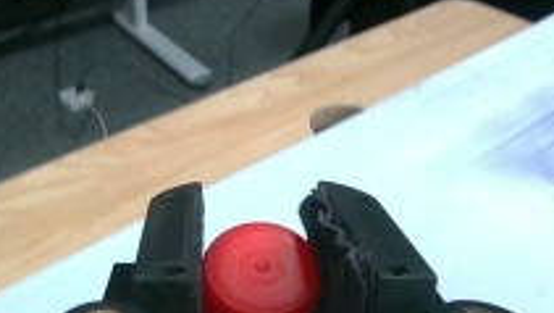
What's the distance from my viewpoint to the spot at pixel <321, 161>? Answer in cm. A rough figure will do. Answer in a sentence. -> Its depth is about 34 centimetres.
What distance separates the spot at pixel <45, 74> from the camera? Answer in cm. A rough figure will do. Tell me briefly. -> 155 centimetres or so.
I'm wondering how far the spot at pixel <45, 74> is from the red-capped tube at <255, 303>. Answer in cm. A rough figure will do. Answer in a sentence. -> The distance is about 163 centimetres.
